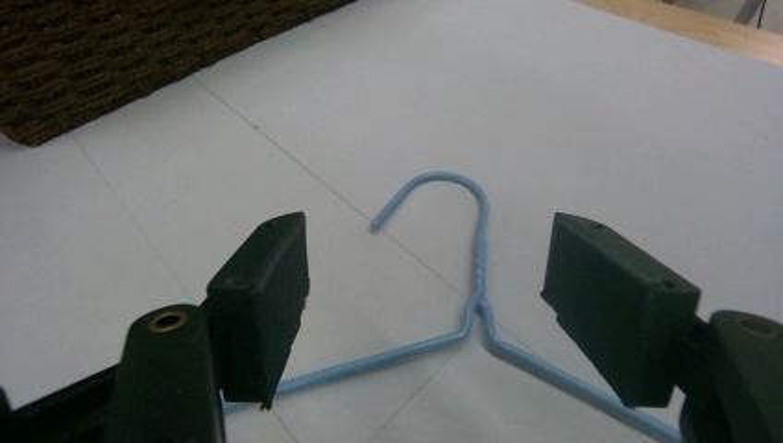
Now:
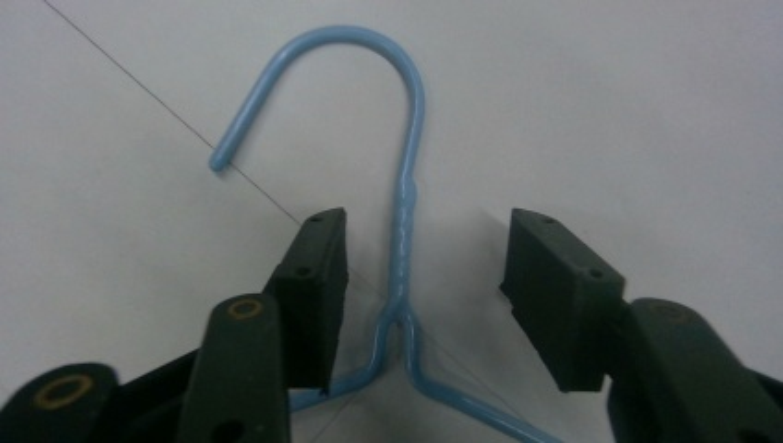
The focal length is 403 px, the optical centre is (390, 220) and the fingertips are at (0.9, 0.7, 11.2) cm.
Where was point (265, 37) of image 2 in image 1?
[402, 175]
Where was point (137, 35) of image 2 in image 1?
[337, 173]
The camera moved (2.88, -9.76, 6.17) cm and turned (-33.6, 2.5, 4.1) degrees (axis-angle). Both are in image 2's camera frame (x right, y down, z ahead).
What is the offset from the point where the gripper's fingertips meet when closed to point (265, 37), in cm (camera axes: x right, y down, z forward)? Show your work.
Match in image 1: (402, 175)
Lens distortion: small
Corrected for the turn = (402, 175) rotated by (33.6, -2.5, -4.1) degrees = (370, -118)
Shift in y = -118 − 37 = -155 px
Pixels from centre = -118 − 220 = -338 px
Depth = (focal length × move down − pixels from centre × move ahead) ÷ shift = (403 × (-9.76) − (-338) × 6.17) ÷ (-155) = (-3933.28 − (-2085.46)) ÷ (-155) = -1847.82 ÷ (-155) = 11.9 cm
Right of the camera = (x − centre x) × depth ÷ focal length = (265 − 390) × 11.9 ÷ 403 = -3.7 cm
Down from the camera = (y − centre y) × depth ÷ focal length = (37 − 220) × 11.9 ÷ 403 = -5.4 cm
Offset = (right, down, depth) − fingertips = (-3.7, -5.4, 11.9) − (0.9, 0.7, 11.2) = (-4.6, -6.1, 0.7) cm
Would closing now pinch that exact spot? no
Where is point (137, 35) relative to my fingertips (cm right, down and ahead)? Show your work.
Match in image 1: (337, 173)
Lens distortion: small
Corrected for the turn = (337, 173) rotated by (33.6, -2.5, -4.1) degrees = (285, -116)
Shift in y = -116 − 35 = -151 px
Pixels from centre = -116 − 220 = -336 px
Depth = (focal length × move down − pixels from centre × move ahead) ÷ shift = (403 × (-9.76) − (-336) × 6.17) ÷ (-151) = (-3933.28 − (-2073.12)) ÷ (-151) = -1860.16 ÷ (-151) = 12.3 cm
Right of the camera = (x − centre x) × depth ÷ focal length = (137 − 390) × 12.3 ÷ 403 = -7.7 cm
Down from the camera = (y − centre y) × depth ÷ focal length = (35 − 220) × 12.3 ÷ 403 = -5.6 cm
Offset = (right, down, depth) − fingertips = (-7.7, -5.6, 12.3) − (0.9, 0.7, 11.2) = (-8.6, -6.3, 1.1) cm
Would closing now pinch that exact spot? no
